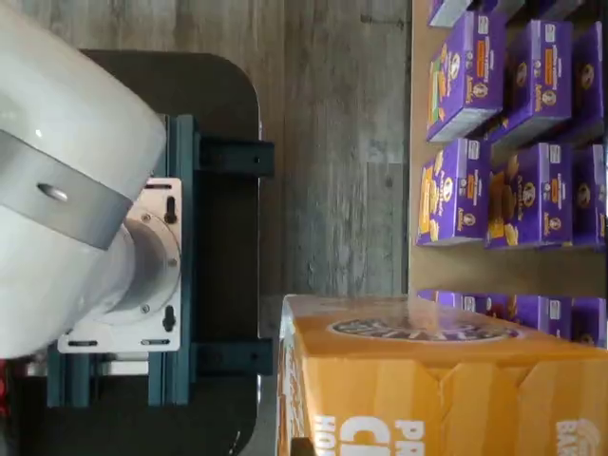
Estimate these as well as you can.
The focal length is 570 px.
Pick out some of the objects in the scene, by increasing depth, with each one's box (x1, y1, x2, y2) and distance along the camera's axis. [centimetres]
1. purple cracker box: [436, 291, 486, 314]; 78.5 cm
2. purple cracker box: [507, 295, 572, 340]; 78.7 cm
3. purple cracker box: [417, 139, 489, 245]; 80.2 cm
4. purple cracker box: [428, 11, 506, 142]; 80.9 cm
5. purple cracker box: [484, 20, 573, 162]; 81.3 cm
6. purple cracker box: [558, 22, 604, 146]; 81.5 cm
7. purple cracker box: [486, 142, 573, 248]; 83.2 cm
8. purple cracker box: [417, 290, 437, 302]; 91.9 cm
9. purple cracker box: [485, 294, 509, 319]; 93.2 cm

